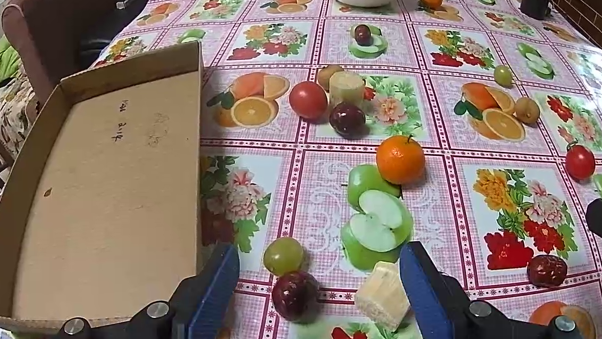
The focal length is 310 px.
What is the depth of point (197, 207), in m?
0.175
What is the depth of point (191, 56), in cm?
32.7
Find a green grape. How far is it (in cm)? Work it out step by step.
Position in the image: (284, 253)
Edges: (263, 261), (303, 249)
Size in pixels = sqrt((303 - 263)^2 + (261 - 249)^2) = 42 px
Actual size: about 2.5 cm
Depth = focal length * actual size / size in pixels = 310 * 2.5 / 42 = 18.5 cm
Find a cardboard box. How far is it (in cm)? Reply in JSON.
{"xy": [94, 235], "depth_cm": 19.4}
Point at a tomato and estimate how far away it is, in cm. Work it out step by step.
Position in the image: (307, 96)
Edges: (294, 86), (323, 114)
Size in pixels = sqrt((323 - 294)^2 + (114 - 86)^2) = 40 px
Actual size: about 3.5 cm
Depth = focal length * actual size / size in pixels = 310 * 3.5 / 40 = 27.1 cm
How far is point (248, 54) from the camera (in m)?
0.360
